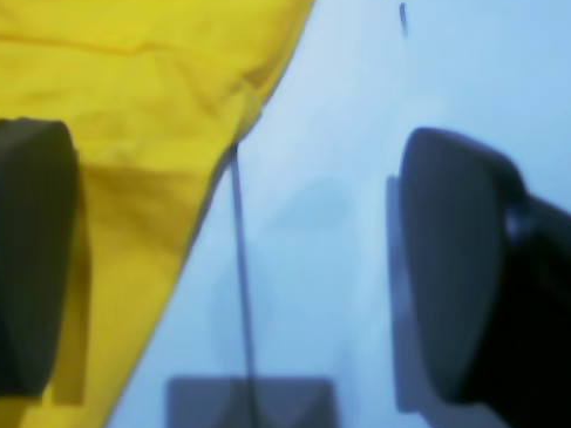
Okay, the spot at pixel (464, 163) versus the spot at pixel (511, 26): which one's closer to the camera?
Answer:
the spot at pixel (464, 163)
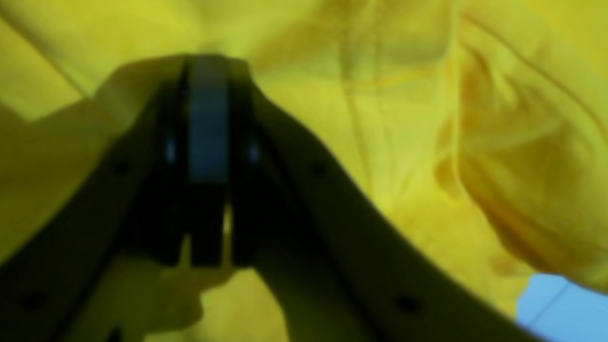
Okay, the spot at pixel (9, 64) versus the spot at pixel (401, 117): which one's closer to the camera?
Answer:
the spot at pixel (9, 64)
